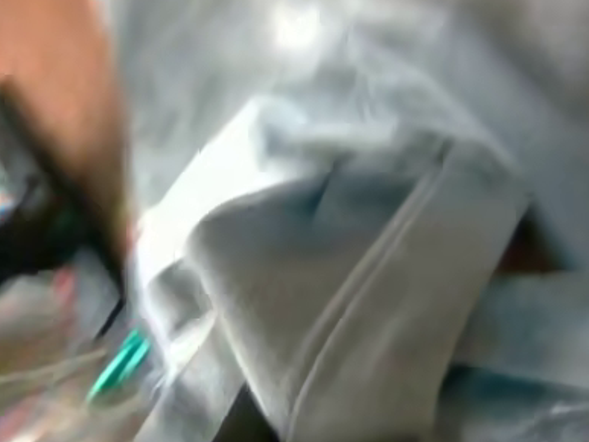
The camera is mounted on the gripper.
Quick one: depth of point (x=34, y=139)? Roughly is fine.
Looks like 50 centimetres.
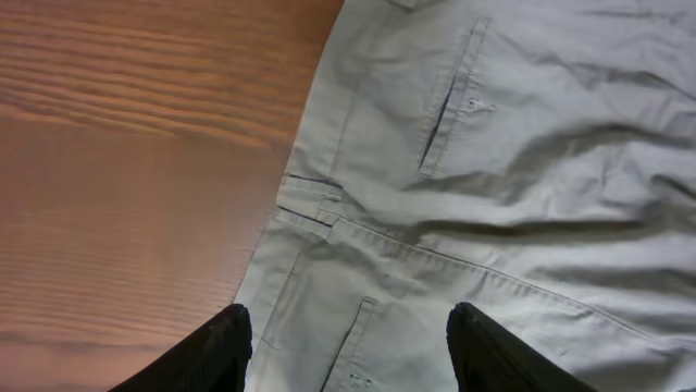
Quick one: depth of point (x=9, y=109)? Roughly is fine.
Looks like 28 centimetres.
